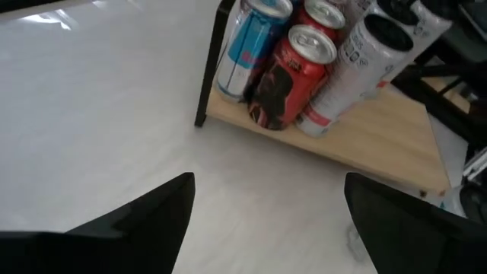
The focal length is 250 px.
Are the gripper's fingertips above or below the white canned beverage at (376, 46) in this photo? below
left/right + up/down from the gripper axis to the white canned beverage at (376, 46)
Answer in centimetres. right: 10.9 cm and up: 5.9 cm
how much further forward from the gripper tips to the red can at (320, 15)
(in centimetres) 21.3 cm
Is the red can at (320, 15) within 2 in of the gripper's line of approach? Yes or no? no
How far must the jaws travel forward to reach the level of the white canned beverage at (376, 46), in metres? 0.144 m
